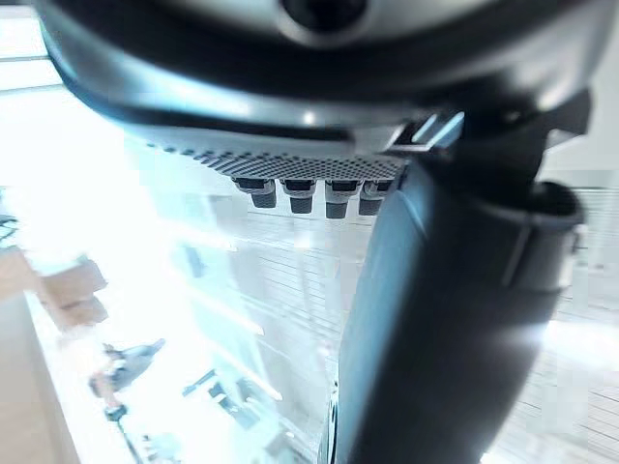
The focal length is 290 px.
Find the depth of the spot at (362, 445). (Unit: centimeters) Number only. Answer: 5.8
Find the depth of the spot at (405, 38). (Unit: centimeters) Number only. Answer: 3.8
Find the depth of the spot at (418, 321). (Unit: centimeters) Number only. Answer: 4.7
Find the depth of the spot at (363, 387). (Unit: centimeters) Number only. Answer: 5.6
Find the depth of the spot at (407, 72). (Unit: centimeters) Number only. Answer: 4.0
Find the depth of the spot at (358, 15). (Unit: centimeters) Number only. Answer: 3.7
